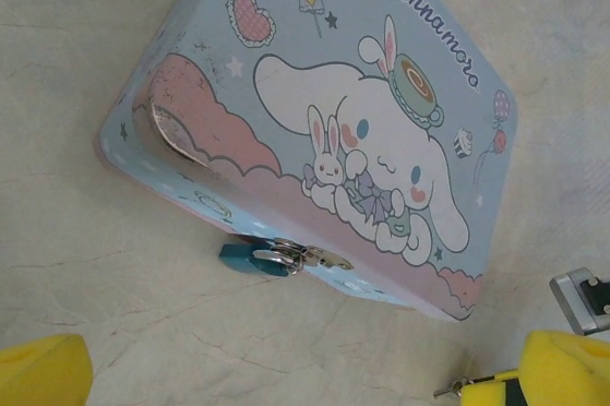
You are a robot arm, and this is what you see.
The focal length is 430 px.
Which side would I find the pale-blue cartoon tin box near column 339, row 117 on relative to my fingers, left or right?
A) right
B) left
A

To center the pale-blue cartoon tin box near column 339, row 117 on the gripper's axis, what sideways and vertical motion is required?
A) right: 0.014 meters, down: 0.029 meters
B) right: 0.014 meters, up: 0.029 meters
B

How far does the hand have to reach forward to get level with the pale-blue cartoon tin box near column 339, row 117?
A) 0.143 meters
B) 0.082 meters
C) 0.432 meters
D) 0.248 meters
B

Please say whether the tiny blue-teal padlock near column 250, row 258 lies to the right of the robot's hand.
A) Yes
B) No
B

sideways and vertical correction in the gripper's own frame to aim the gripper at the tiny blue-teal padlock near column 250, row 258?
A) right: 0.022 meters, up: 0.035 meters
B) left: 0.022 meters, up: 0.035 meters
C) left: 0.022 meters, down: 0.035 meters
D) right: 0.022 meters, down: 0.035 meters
C

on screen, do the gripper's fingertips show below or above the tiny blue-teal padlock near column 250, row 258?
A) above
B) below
B

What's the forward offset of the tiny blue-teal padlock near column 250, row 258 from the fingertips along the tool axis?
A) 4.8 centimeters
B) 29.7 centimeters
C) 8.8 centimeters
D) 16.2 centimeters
C

